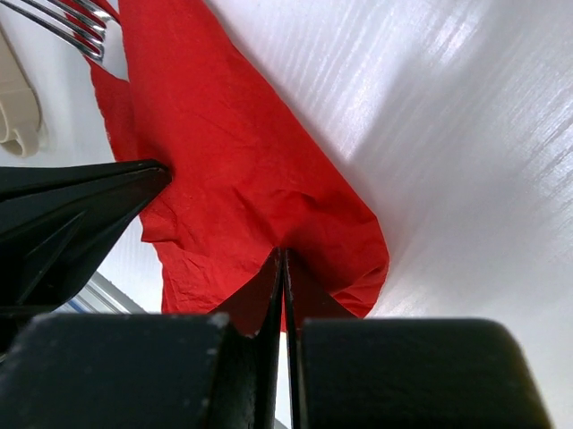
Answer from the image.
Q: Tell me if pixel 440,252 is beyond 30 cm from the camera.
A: No.
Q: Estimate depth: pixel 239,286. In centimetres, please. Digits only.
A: 18.9
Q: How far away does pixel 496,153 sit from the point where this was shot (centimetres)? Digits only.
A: 11.0
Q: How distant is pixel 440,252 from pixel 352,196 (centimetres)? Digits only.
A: 4.0
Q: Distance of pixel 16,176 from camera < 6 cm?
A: No.
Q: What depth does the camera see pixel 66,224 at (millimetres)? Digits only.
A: 145
